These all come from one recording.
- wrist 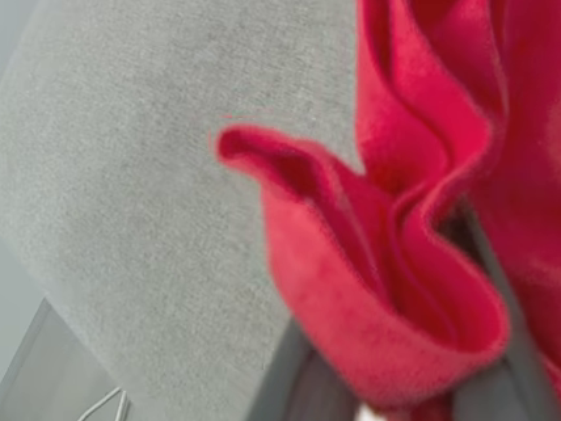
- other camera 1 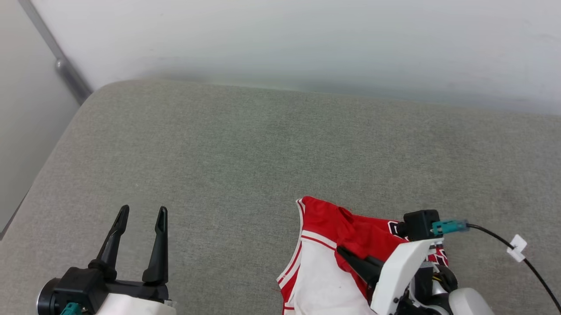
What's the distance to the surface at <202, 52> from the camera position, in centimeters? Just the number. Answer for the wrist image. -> 31.4
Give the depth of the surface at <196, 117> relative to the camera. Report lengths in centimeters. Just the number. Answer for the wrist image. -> 30.5
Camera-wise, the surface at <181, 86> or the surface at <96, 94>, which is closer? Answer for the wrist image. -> surface at <181, 86>
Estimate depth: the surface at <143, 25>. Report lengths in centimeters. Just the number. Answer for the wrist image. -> 36.9
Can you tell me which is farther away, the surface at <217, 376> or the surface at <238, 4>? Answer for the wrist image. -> surface at <238, 4>
